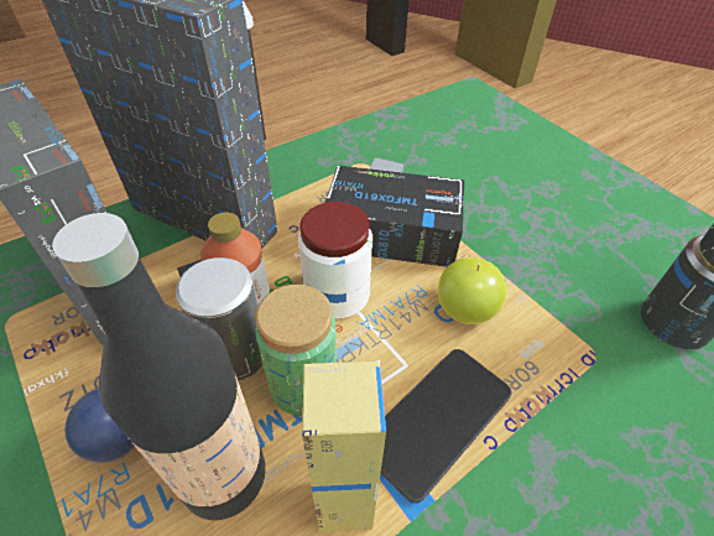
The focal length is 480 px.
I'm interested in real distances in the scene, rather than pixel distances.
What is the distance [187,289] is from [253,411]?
0.142m

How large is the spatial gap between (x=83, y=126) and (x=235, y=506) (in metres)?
2.021

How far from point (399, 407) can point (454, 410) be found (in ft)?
0.177

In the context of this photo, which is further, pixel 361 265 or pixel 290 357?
pixel 361 265

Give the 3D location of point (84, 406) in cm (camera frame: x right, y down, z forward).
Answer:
(-22.9, 11.7, 40.9)

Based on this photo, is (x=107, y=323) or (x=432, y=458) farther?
(x=432, y=458)

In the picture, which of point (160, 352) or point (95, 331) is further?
point (95, 331)

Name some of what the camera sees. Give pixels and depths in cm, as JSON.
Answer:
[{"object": "can", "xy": [224, 308], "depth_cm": 40.9}, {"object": "box", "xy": [32, 173], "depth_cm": 36.1}, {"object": "bottle", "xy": [163, 375], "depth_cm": 26.1}]

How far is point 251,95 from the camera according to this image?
485 millimetres

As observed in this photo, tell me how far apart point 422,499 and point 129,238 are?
0.333 metres

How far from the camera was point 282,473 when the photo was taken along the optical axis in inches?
17.23

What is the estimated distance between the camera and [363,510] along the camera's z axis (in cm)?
36.5

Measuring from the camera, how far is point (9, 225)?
5.184 ft

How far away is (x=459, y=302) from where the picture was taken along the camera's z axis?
50.5 cm

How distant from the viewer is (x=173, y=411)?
0.271 m

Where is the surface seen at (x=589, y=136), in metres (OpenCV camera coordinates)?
(0.951, -0.536, 1.963)

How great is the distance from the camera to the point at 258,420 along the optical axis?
47.0cm

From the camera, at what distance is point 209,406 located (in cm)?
28.7
